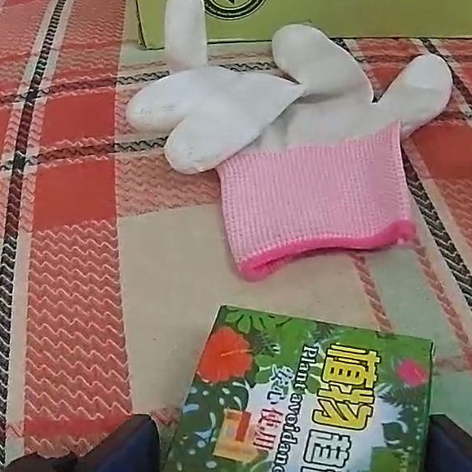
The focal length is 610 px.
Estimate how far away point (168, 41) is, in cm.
24.7
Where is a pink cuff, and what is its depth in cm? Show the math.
Location: (303, 200)
Edge pixels: (225, 221), (405, 185)
Span in pixels = sqrt((405 - 225)^2 + (221 - 185)^2) = 184 px
Real span: about 6.4 cm
Distance = focal length * real span / span in pixels = 610 * 6.4 / 184 = 21.2 cm
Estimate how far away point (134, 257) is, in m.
0.20
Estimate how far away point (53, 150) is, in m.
0.24
